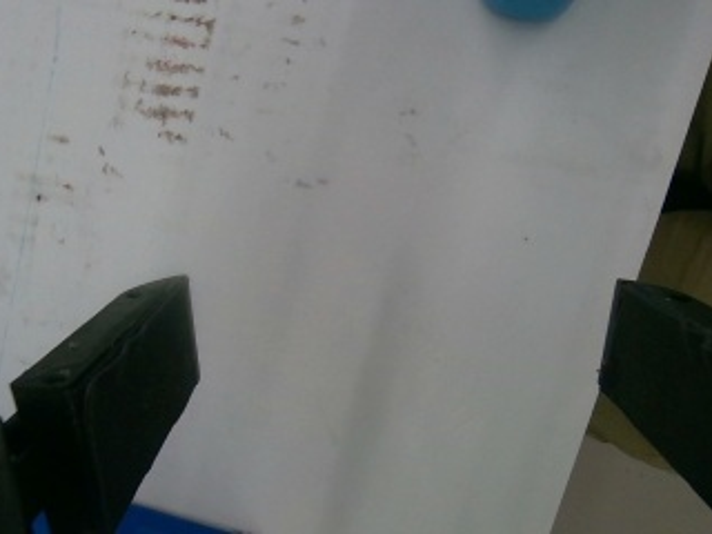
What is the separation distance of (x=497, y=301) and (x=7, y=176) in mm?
251

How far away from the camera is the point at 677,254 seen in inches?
12.70

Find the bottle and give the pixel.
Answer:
(528, 12)

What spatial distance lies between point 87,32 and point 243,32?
78mm

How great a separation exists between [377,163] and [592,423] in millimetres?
248

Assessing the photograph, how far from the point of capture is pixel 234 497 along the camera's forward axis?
0.816 ft

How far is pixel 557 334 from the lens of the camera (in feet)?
0.74

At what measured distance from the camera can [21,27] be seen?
234 mm

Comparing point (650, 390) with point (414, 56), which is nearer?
point (650, 390)

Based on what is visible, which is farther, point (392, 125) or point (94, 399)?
point (392, 125)

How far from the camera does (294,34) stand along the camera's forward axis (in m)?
0.22

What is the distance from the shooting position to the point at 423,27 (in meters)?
0.22

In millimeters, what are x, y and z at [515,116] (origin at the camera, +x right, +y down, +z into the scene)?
(72, -68, 219)

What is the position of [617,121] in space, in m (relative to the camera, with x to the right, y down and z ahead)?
(0.117, -0.065, 0.216)

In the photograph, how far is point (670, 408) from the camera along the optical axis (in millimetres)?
75

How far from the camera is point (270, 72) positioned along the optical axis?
22.6 cm

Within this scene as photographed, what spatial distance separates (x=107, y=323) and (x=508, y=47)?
20.7 centimetres

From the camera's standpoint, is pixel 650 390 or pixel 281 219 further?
pixel 281 219
